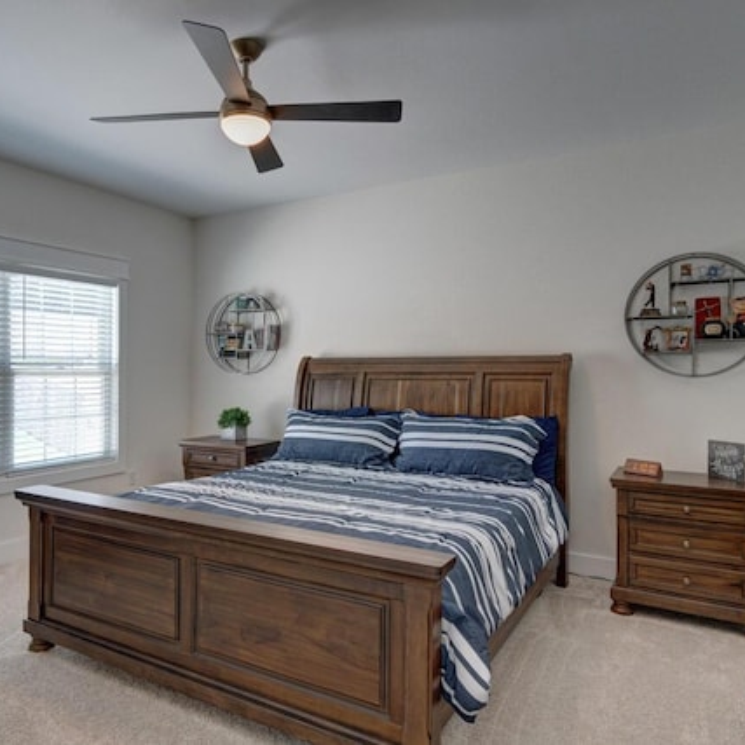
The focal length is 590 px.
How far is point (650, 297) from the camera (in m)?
3.436
